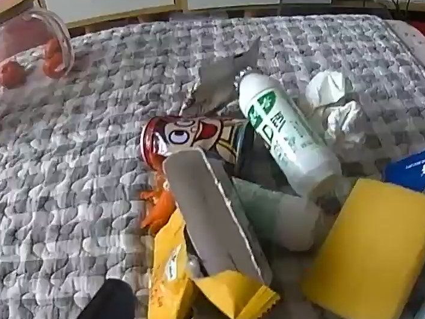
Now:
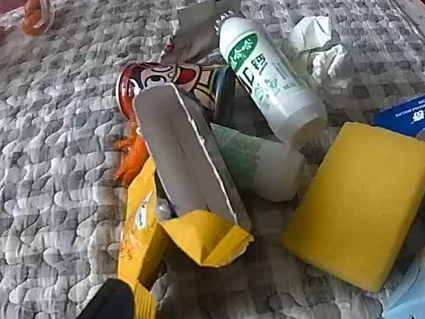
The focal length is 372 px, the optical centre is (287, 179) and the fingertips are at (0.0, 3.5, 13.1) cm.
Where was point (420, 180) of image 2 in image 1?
out of view
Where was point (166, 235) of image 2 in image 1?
[199, 291]
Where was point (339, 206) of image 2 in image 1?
[354, 256]
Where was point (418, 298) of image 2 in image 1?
out of view
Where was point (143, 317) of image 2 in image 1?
out of view
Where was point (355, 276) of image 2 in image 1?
out of view
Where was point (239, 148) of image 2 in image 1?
[260, 202]
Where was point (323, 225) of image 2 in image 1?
[338, 273]
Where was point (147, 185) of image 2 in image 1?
[175, 238]
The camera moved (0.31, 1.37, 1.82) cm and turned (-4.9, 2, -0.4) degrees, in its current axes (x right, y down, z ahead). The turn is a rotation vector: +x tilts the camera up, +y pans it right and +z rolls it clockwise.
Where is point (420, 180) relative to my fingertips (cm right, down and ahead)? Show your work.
In image 1: out of view, so can't triangulate
Depth by eye ≈ 19.0 cm
Right of the camera ≈ 7.1 cm
Down from the camera ≈ 0.0 cm
Offset = (right, down, depth) − fingertips = (7.1, 0.0, 19.0) − (0.0, 3.5, 13.1) = (7.1, -3.5, 5.9) cm
Between the fingers? no
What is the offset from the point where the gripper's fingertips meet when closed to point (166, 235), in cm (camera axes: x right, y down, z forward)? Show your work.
In image 1: (199, 291)
Lens distortion: small
With the camera's turn undone = (199, 291) rotated by (4.9, -2, 0.4) degrees = (187, 257)
Shift in y = 257 − 235 = 22 px
Pixels from centre = 257 − 179 = 78 px
Depth = (focal length × move down − pixels from centre × move ahead) / shift = (372 × 1.37 − 78 × 1.82) / 22 = (509.64 − 141.96) / 22 = 367.68 / 22 = 16.7 cm
Right of the camera ≈ -5.7 cm
Down from the camera ≈ 2.6 cm
Offset = (right, down, depth) − fingertips = (-5.7, 2.6, 16.7) − (0.0, 3.5, 13.1) = (-5.7, -0.9, 3.6) cm
Between the fingers? no
